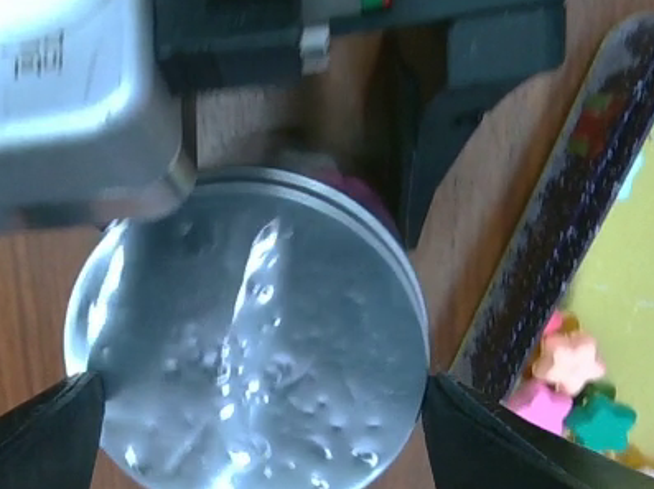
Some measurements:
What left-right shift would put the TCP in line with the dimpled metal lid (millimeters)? 2mm left
